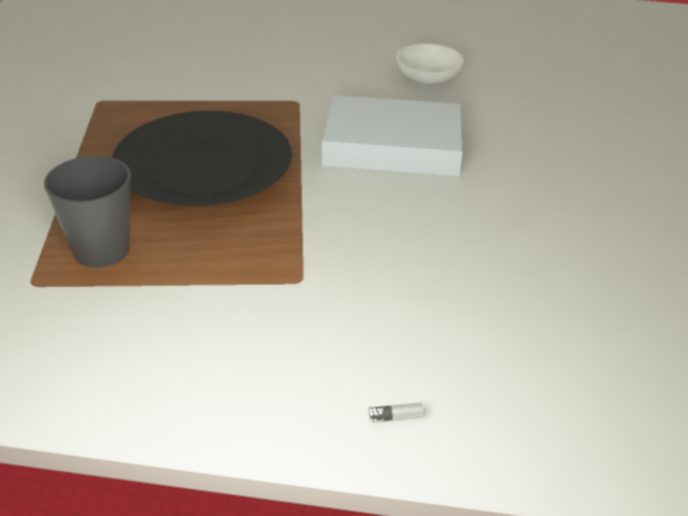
how far the spot at pixel column 416, row 116 from the plate at pixel column 203, row 157
Tell me briefly. Answer: 29.3 centimetres or so.
Who is nearer to the camera, the plate at pixel column 203, row 157 or the cup at pixel column 95, row 219? Answer in a sentence. Answer: The cup is the nearer one.
What's the distance to the box at pixel column 392, row 135 from the camera position? Answer in a sentence. Answer: The depth is 108.9 centimetres.
Q: distance between the bowl at pixel column 429, row 62 and the box at pixel column 392, row 135? Tell me briefly. Answer: About 29.4 centimetres apart.
